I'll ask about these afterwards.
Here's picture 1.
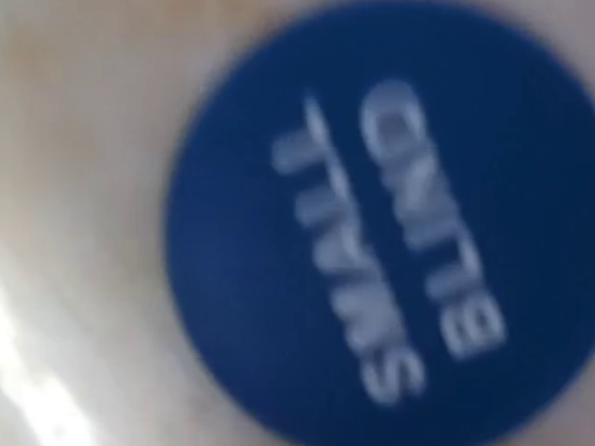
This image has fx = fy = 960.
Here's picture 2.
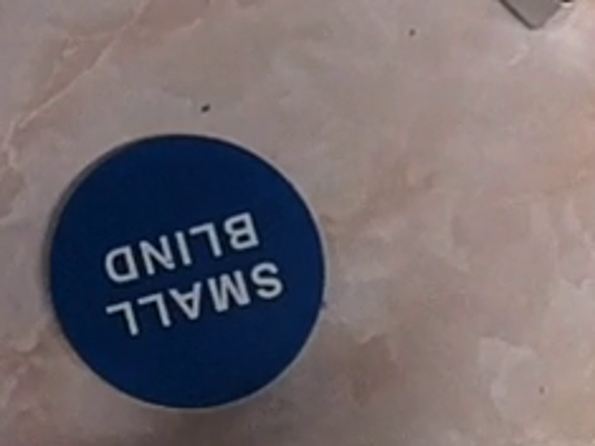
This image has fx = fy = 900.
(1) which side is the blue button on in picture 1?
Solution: right
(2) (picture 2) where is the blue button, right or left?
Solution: left
